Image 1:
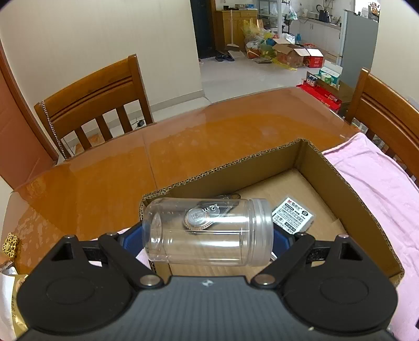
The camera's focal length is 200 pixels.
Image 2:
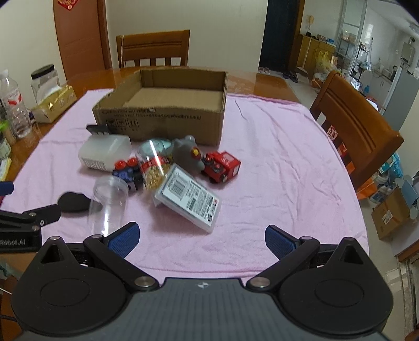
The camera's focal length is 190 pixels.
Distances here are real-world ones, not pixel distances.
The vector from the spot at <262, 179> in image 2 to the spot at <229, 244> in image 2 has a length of 13.0cm.
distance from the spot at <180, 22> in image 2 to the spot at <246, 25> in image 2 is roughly 70.5cm
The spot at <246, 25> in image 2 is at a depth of 155.3cm.
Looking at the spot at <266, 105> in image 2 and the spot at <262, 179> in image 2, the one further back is the spot at <266, 105> in image 2.
